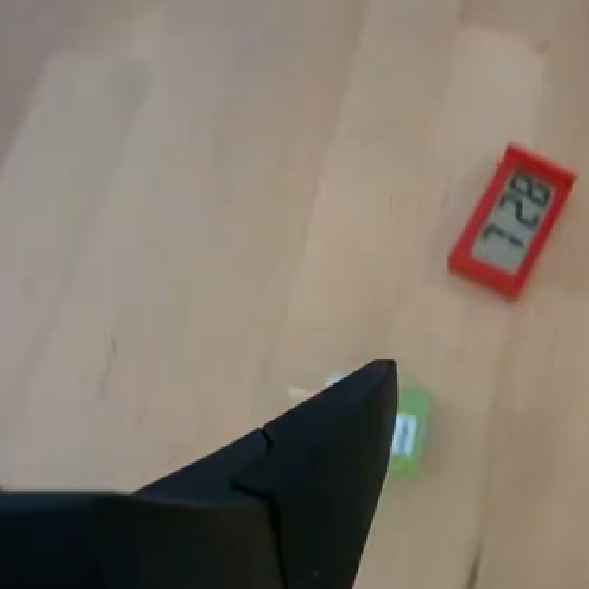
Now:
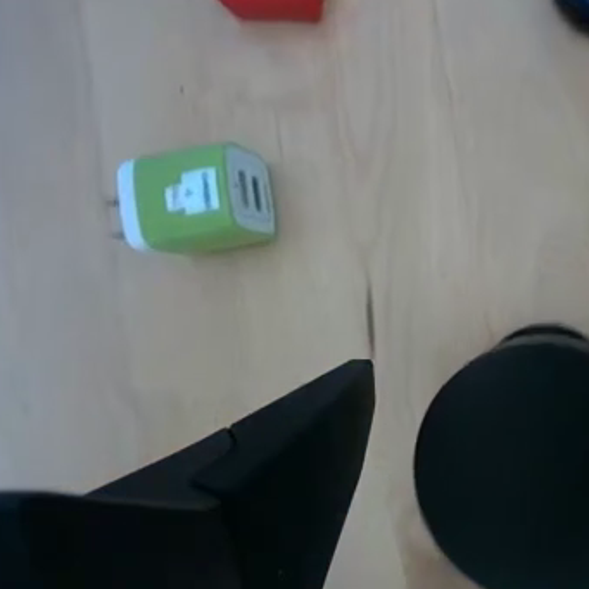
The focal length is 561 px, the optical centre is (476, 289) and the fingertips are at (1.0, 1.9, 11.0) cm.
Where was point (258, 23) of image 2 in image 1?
[465, 281]
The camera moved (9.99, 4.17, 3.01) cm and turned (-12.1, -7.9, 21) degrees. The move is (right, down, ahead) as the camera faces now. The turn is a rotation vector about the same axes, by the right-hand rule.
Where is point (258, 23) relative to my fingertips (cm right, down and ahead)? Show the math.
Match in image 1: (465, 281)
Lens distortion: small
With the camera's turn undone = (465, 281) rotated by (12.1, 7.9, -21) degrees = (518, 153)
Disparity in x = 518 - 258 = 260 px
Pixels from centre = 518 - 476 = 42 px
Depth = (focal length * move right - pixels from centre * move ahead) / disparity = (561 * 9.99 - 42 * 3.01) / 260 = (5604.39 - 126.42) / 260 = 5477.97 / 260 = 21.1 cm
Right of the camera ~ -8.3 cm
Down from the camera ~ -10.1 cm
Offset = (right, down, depth) - fingertips = (-8.3, -10.1, 21.1) - (1.0, 1.9, 11.0) = (-9.3, -12.0, 10.1) cm
Between the fingers? no
